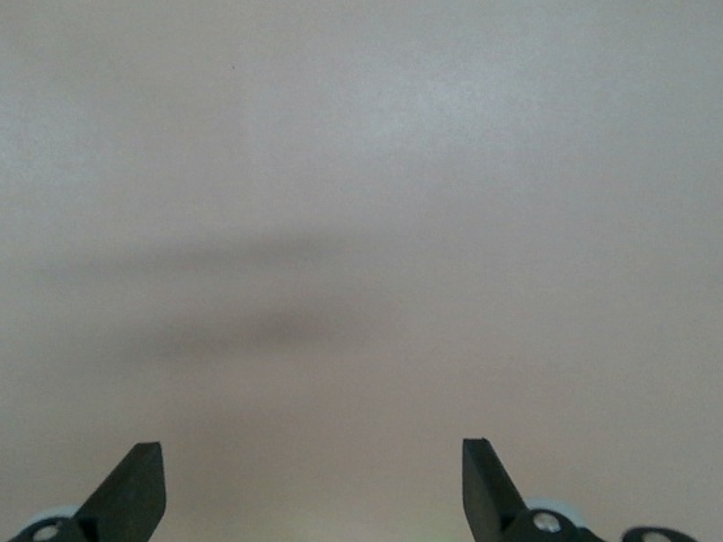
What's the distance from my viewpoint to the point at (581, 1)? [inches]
Approximately 21.7 in
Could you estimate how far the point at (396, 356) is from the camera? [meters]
Approximately 0.638 m
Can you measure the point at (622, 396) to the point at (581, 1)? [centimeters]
Approximately 47.4 cm
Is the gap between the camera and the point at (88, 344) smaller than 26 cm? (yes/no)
No
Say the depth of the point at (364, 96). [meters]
Approximately 0.570 m
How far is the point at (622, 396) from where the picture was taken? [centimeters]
Approximately 65.3 cm
